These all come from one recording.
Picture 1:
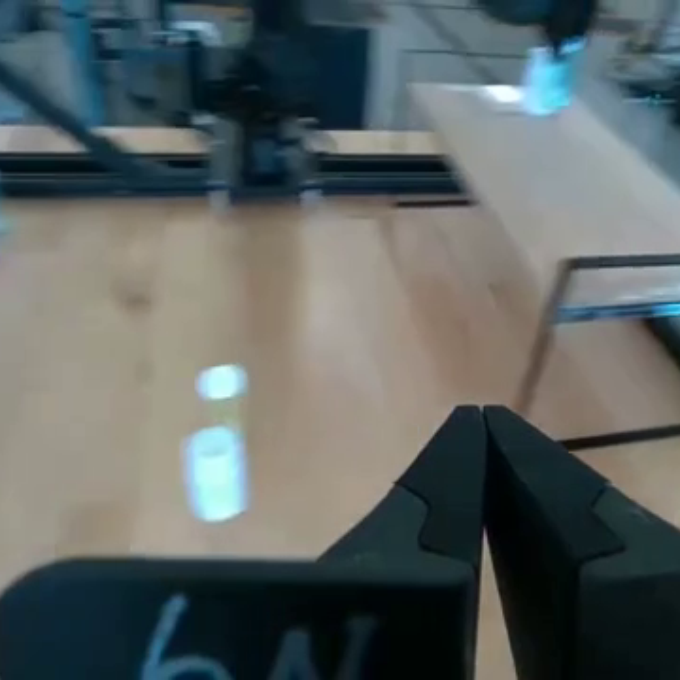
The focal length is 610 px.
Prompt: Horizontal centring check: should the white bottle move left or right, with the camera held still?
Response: right

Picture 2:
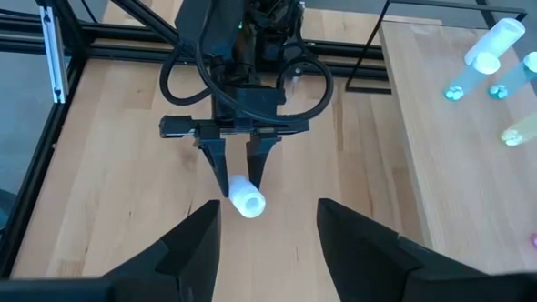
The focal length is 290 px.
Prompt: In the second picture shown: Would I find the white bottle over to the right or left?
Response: right

